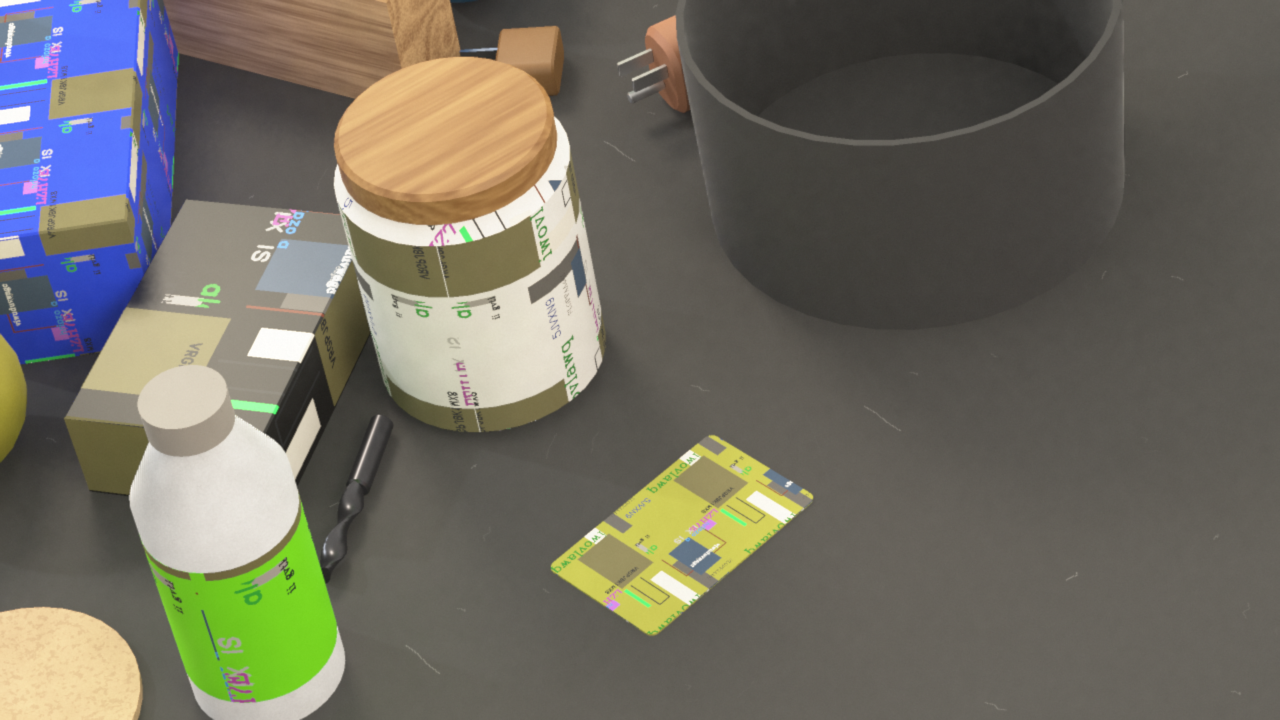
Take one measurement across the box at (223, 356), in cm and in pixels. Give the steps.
Physical size ≈ 8.9 cm
Edge pixels: (124, 309), (333, 409)
Size in pixels = √((333 - 124)² + (409 - 309)²) = 232 px
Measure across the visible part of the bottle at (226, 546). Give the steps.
Physical size ≈ 5.5 cm
Edge pixels: (152, 572), (306, 520)
Size in pixels = √((306 - 152)² + (572 - 520)²) = 163 px
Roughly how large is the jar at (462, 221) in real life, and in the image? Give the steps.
Physical size ≈ 14.1 cm
Edge pixels: (430, 60), (504, 429)
Size in pixels = √((504 - 430)² + (429 - 60)²) = 376 px
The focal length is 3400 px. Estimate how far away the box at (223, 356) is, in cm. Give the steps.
Distance = focal length × physical size / size in pixels = 3400 × 8.9 / 232 = 130.4 cm
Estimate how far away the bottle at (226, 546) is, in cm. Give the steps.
Distance = focal length × physical size / size in pixels = 3400 × 5.5 / 163 = 114.7 cm
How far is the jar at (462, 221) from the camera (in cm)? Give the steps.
Distance = focal length × physical size / size in pixels = 3400 × 14.1 / 376 = 127.5 cm
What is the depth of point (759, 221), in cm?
129.4
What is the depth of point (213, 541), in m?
1.131
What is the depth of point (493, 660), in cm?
120.7
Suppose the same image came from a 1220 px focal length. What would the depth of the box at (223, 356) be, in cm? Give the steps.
Distance = focal length × physical size / size in pixels = 1220 × 8.9 / 232 = 46.8 cm
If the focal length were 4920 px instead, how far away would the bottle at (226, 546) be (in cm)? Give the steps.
Distance = focal length × physical size / size in pixels = 4920 × 5.5 / 163 = 166.0 cm
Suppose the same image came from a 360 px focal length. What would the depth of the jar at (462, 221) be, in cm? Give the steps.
Distance = focal length × physical size / size in pixels = 360 × 14.1 / 376 = 13.5 cm
